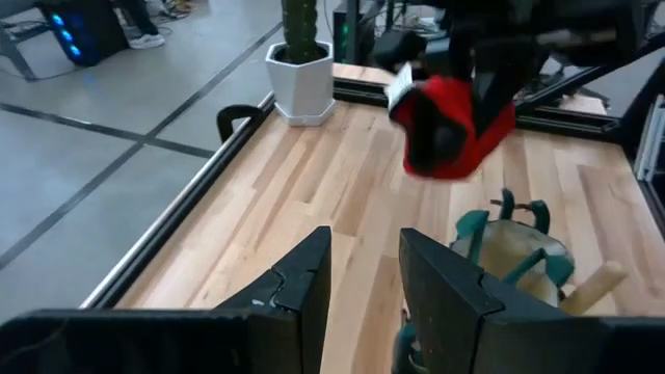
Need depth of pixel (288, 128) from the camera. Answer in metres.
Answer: about 0.727 m
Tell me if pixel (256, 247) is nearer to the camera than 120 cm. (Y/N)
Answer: Y
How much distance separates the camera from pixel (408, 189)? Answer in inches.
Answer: about 23.3 in
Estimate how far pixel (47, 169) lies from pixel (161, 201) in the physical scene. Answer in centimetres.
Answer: about 81.3 cm
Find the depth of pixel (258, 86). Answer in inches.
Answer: about 101.1 in
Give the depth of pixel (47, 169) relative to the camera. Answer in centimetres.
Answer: about 191.8 cm
